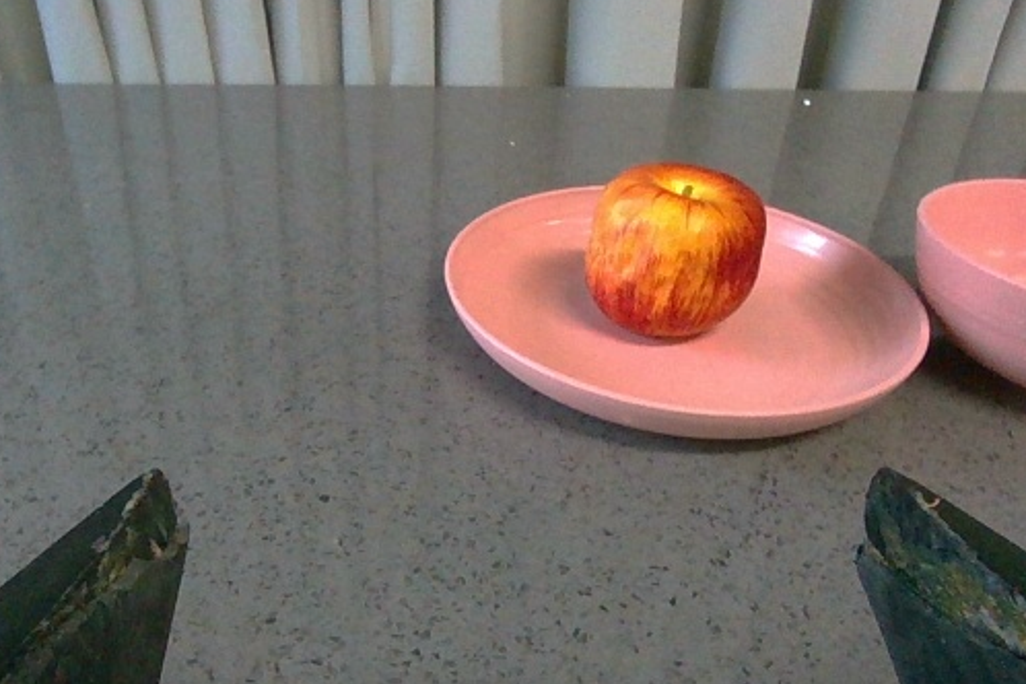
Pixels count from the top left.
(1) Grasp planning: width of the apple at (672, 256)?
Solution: 2.6 inches
